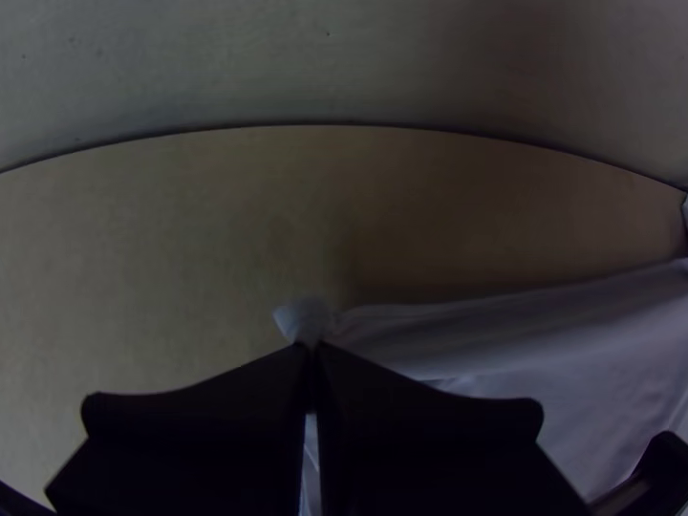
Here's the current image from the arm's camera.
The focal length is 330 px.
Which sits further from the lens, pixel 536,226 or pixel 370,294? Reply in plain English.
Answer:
I think pixel 536,226.
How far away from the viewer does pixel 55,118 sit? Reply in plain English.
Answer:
Pixel 55,118 sits about 143 mm away.
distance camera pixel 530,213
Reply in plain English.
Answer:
It's roughly 188 mm from the lens.
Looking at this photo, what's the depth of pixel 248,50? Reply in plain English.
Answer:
Its depth is about 143 mm.
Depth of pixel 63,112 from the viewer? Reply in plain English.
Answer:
It's roughly 142 mm from the lens.
